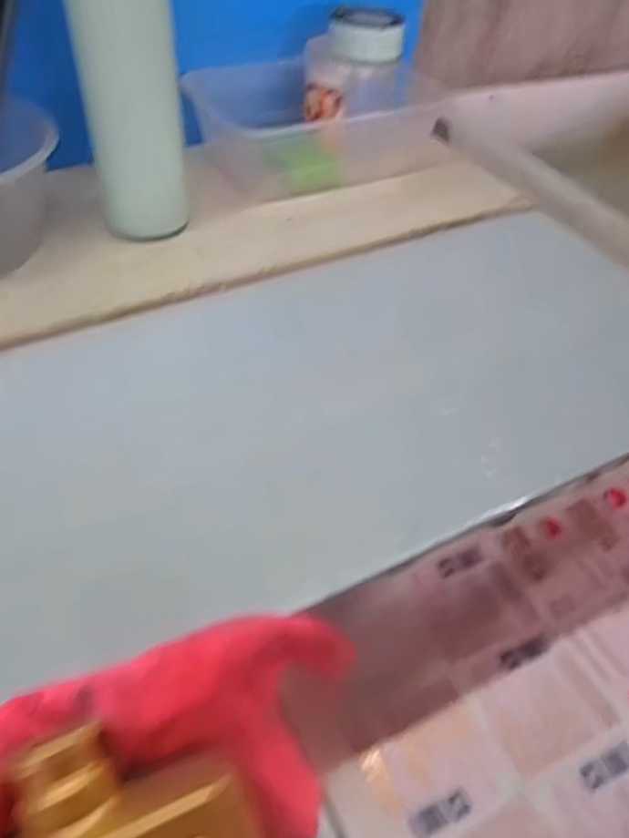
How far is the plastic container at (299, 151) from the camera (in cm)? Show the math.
Edge pixels: (201, 137), (441, 106)
Physical size ≈ 22.6 cm
Apparent size = sqrt((441 - 201)^2 + (137 - 106)^2) = 242 px
Focal length ≈ 650 px
Depth = focal length * physical size / apparent size = 650 * 22.6 / 242 = 60.7 cm
